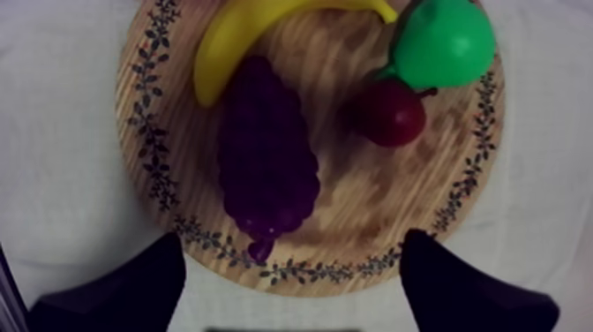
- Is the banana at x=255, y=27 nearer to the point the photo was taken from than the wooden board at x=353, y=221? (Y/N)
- Y
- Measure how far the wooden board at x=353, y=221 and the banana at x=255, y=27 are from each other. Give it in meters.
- 0.156 meters
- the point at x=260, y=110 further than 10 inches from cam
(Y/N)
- N
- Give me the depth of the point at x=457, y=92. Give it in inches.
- 9.9 inches
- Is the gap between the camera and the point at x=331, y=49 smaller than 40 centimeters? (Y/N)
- Y
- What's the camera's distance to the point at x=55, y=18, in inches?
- 7.3 inches
